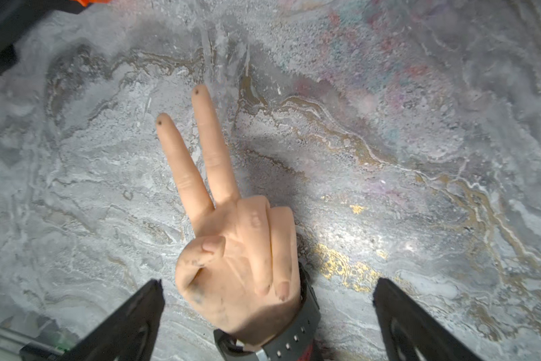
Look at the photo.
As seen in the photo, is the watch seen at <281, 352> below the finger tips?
Yes.
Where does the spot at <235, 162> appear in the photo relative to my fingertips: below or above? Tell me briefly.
The spot at <235, 162> appears above the fingertips in the photo.
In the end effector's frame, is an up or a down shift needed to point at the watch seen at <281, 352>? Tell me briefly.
It's down.
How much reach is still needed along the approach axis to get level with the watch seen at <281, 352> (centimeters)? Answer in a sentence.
For the fingertips to be even with the watch seen at <281, 352>, the arm must advance 2.1 centimeters.
